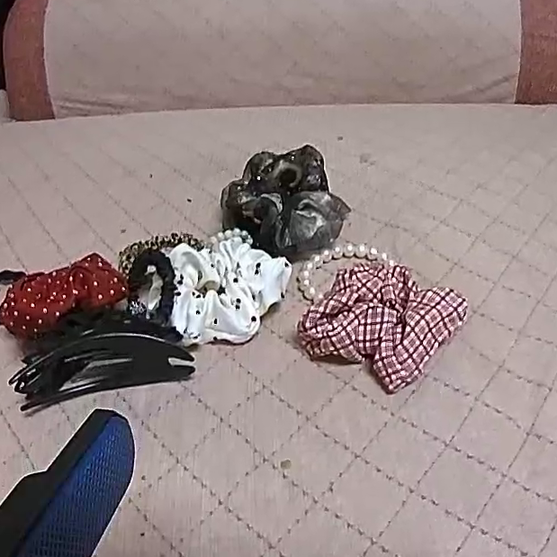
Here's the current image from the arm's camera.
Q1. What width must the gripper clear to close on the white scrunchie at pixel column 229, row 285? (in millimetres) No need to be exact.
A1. In reality, the white scrunchie at pixel column 229, row 285 is 70 millimeters wide.

